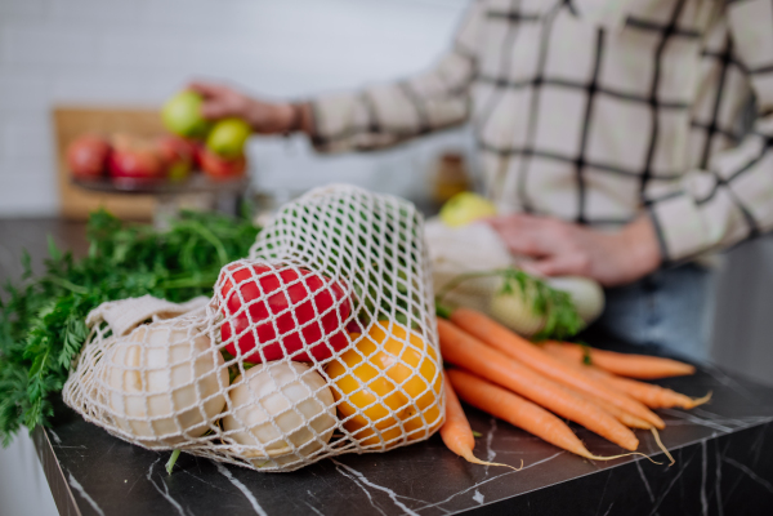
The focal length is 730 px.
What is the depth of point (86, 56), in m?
1.413
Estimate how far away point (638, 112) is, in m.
0.892
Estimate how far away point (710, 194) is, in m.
0.834
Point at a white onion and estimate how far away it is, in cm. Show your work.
Pixel: (164, 383)
Opposite edges: (104, 356), (222, 409)
Apparent size = √((222 − 104)² + (409 − 356)²) = 129 px
Actual size ≈ 8.0 cm
Depth = focal length × actual size / apparent size = 730 × 8.0 / 129 = 45.3 cm
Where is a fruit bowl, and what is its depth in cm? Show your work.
Pixel: (162, 185)
Opposite edges: (71, 182), (248, 185)
Apparent size = √((248 − 71)² + (185 − 182)²) = 177 px
Actual size ≈ 25.8 cm
Depth = focal length × actual size / apparent size = 730 × 25.8 / 177 = 106.4 cm
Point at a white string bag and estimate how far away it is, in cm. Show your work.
Pixel: (280, 346)
Opposite edges: (81, 413), (432, 292)
Apparent size = √((432 − 81)² + (413 − 292)²) = 371 px
Actual size ≈ 24.3 cm
Depth = focal length × actual size / apparent size = 730 × 24.3 / 371 = 47.8 cm
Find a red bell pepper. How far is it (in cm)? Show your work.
Pixel: (286, 311)
Opposite edges: (220, 301), (344, 325)
Apparent size = √((344 − 220)² + (325 − 301)²) = 126 px
Actual size ≈ 8.2 cm
Depth = focal length × actual size / apparent size = 730 × 8.2 / 126 = 47.5 cm
